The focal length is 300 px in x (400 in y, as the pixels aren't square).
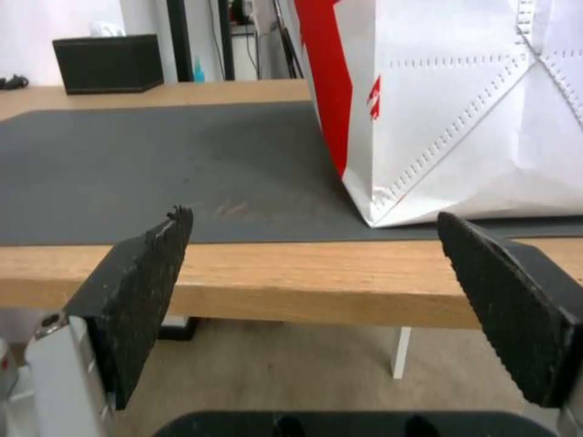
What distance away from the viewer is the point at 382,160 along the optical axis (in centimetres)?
24.1

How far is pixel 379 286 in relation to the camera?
0.696 ft

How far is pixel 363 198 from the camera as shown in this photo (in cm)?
25.6

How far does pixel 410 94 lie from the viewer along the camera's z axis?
0.735 feet

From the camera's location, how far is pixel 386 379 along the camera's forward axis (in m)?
1.05

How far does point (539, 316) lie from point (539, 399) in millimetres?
16

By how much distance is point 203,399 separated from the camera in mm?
1029

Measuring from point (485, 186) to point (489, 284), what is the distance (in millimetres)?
185

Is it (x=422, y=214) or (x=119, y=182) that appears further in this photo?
(x=119, y=182)

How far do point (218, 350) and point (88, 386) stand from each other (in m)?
1.20

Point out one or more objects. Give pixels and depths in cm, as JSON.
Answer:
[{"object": "takeout bag", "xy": [461, 122], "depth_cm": 22.9}]

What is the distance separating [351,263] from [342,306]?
3.0 cm

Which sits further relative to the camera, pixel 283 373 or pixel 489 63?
pixel 283 373

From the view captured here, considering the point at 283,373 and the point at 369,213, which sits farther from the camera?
the point at 283,373

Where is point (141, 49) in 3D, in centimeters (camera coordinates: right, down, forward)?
(-36.5, -30.3, 71.8)

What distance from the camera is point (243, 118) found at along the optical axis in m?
0.52

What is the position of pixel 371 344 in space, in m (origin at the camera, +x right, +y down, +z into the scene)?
(0.316, 0.379, 1.153)

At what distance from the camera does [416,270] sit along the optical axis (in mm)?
222
